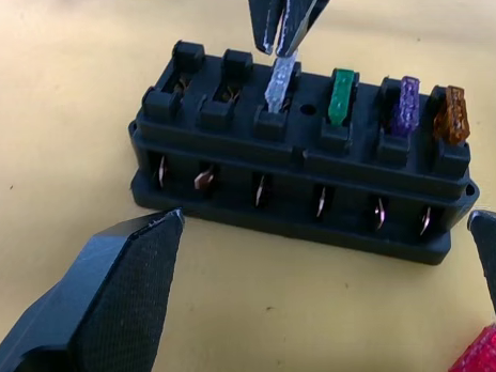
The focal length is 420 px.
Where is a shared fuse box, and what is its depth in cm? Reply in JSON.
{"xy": [353, 165], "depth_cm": 11.2}
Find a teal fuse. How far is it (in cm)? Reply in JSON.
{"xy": [339, 108], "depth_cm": 11.1}
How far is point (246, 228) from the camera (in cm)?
12.9
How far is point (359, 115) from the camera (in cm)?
12.3
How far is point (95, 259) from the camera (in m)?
0.068
